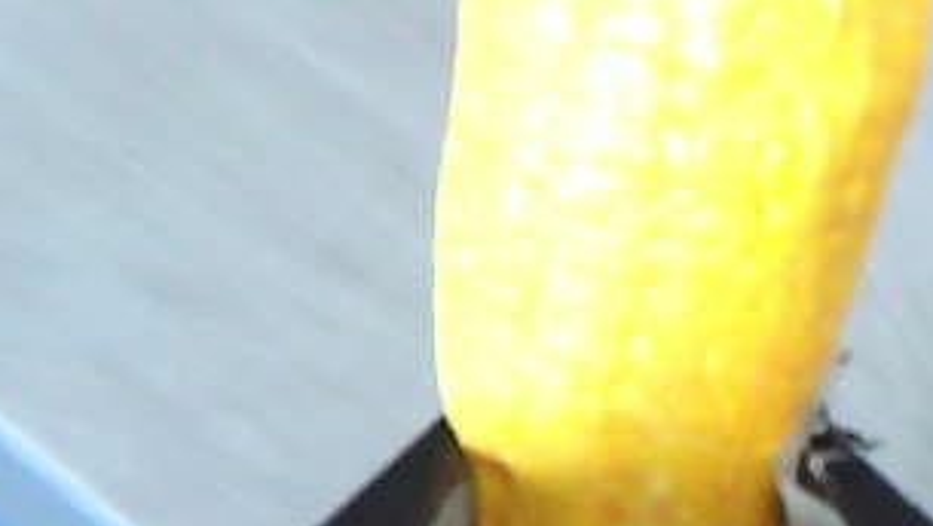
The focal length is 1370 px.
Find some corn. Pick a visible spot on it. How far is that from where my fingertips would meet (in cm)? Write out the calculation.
Where the fingertips would meet: at (631, 451), depth: about 13.4 cm
Corn: at (686, 160), depth: about 9.9 cm
Ahead = object depth - fingertip depth = 9.9 - 13.4 = -3.5 cm
Right of the fingertips: about 0.4 cm
Down from the fingertips: about -2.8 cm
Straight-line distance = sqrt(ahead^2 + right^2 + down^2) = sqrt((-3.5)^2 + 0.4^2 + (-2.8)^2) = 4.5 cm
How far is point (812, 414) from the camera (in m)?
0.118
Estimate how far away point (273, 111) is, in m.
0.332
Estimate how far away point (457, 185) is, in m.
0.112
